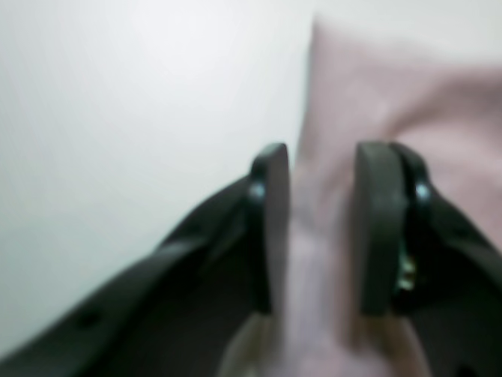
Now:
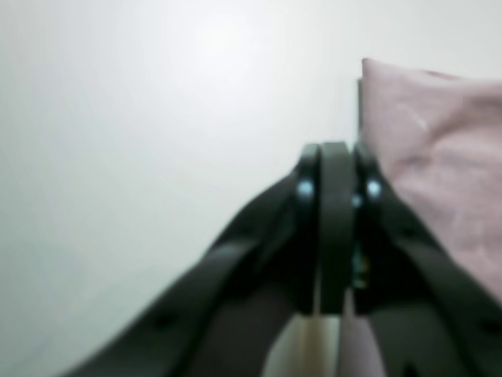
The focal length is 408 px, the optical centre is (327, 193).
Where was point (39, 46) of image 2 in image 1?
out of view
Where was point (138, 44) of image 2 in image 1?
out of view
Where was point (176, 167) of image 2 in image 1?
[27, 212]
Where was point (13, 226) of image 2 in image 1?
out of view
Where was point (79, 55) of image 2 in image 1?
out of view
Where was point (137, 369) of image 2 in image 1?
on the gripper
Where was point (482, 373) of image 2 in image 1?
on the gripper
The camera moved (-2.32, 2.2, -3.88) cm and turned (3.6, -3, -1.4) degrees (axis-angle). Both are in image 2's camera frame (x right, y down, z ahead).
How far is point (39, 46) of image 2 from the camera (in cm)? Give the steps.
Match in image 1: out of view, so can't triangulate
Depth ≈ 16.4 cm
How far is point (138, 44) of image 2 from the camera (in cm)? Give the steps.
Match in image 1: out of view, so can't triangulate
Depth ≈ 17.1 cm
